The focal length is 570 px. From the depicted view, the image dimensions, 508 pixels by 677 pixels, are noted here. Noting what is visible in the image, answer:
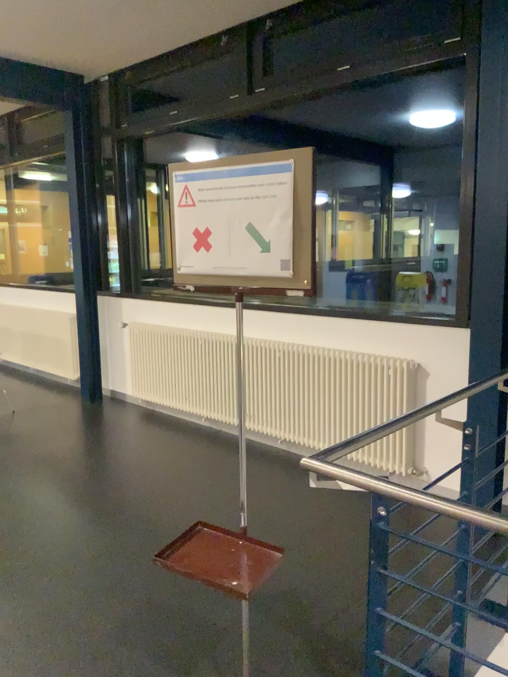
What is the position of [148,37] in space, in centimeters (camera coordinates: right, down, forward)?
(-81, -229, 439)

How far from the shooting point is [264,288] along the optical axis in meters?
1.57

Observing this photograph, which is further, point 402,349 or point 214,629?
point 402,349

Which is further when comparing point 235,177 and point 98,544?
point 98,544

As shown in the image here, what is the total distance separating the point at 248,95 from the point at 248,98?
19 millimetres

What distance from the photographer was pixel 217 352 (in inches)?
184

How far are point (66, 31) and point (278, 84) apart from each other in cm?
158

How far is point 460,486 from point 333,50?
141 inches

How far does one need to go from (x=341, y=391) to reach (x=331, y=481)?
7.82 feet

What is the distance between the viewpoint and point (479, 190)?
3033mm

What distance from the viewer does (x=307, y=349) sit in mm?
4027

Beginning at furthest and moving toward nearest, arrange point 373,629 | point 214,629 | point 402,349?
point 402,349 > point 214,629 > point 373,629

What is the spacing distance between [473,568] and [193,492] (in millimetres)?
1846

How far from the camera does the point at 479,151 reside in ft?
9.60

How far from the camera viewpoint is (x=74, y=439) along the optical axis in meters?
4.55

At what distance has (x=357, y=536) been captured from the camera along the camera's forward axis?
9.91ft

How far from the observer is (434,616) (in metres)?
2.13

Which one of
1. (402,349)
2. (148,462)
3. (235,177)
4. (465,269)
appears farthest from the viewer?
(148,462)

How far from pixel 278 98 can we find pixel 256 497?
2836mm

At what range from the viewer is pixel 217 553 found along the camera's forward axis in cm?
167

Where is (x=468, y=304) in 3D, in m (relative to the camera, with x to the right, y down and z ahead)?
(1.26, -0.16, 3.31)

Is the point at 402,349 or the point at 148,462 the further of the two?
the point at 148,462

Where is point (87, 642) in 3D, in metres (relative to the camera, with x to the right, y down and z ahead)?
(-0.66, 1.24, 2.25)
